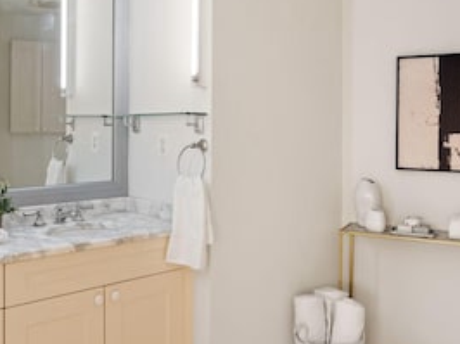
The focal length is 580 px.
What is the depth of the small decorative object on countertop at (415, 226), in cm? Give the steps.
Edges: (392, 226), (434, 231)
Physical size ≈ 22.8 cm
Size in the image = sqrt((434 - 392)^2 + (231 - 226)^2) = 42 px
Distance from the camera = focal length * physical size / size in the image = 580 * 22.8 / 42 = 314.9 cm
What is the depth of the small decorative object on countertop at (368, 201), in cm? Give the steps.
Edges: (366, 177), (373, 232)
Physical size ≈ 30.8 cm
Size in the image = sqrt((373 - 366)^2 + (232 - 177)^2) = 55 px
Distance from the camera = focal length * physical size / size in the image = 580 * 30.8 / 55 = 324.8 cm
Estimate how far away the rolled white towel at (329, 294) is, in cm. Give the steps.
Edges: (313, 291), (349, 295)
Physical size ≈ 19.3 cm
Size in the image = sqrt((349 - 313)^2 + (295 - 291)^2) = 36 px
Distance from the camera = focal length * physical size / size in the image = 580 * 19.3 / 36 = 310.9 cm
